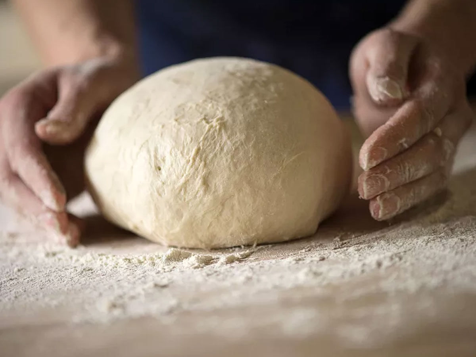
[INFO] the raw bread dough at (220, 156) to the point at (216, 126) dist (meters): 0.02
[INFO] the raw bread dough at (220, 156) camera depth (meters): 0.53
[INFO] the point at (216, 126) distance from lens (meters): 0.53
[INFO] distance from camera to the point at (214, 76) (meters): 0.57
